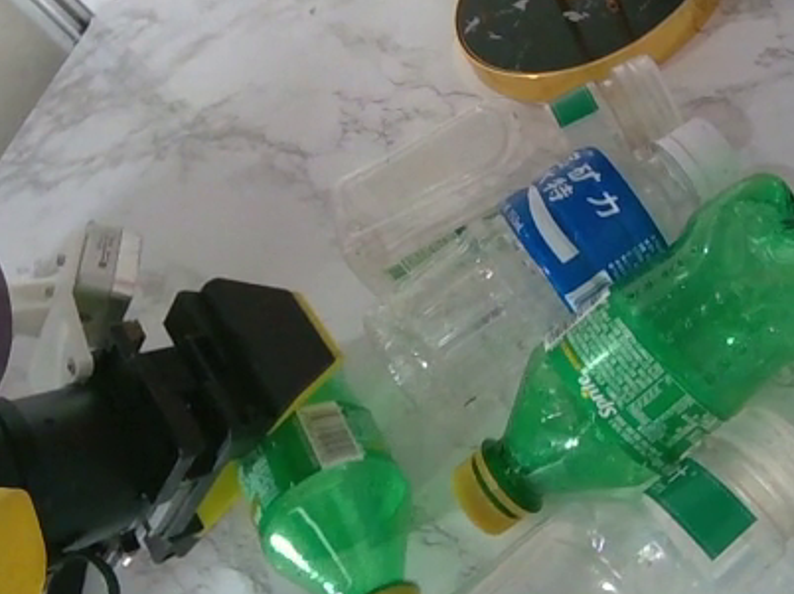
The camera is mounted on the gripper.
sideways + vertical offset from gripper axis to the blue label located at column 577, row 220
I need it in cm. right by 6; down by 4
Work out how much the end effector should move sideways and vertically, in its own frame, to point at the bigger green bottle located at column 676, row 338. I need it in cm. right by 8; down by 6
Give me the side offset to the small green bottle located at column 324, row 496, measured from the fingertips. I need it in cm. left by 4
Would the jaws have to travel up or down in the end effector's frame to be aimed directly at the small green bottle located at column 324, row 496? down
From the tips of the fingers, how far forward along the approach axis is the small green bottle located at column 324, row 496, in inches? 6
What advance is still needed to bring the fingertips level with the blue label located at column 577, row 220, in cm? 20
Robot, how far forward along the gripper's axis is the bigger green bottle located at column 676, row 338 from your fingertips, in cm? 14
